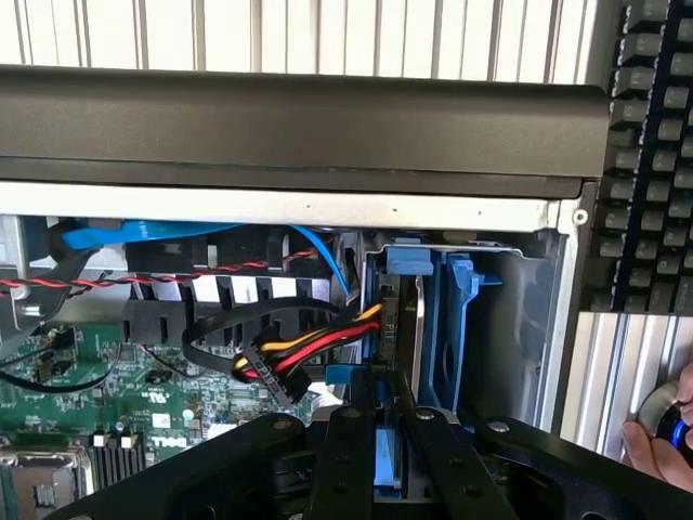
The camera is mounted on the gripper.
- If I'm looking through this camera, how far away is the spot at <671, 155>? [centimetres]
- The camera is 26.7 cm from the spot at <671, 155>.
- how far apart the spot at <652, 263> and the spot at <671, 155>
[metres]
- Just about 0.071 m.
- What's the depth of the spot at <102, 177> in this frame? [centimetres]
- 13.9 cm from the camera.
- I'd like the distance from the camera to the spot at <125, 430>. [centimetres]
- Estimated at 32.8 cm.
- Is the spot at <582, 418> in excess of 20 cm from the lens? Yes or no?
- yes
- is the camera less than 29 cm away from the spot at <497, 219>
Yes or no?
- yes
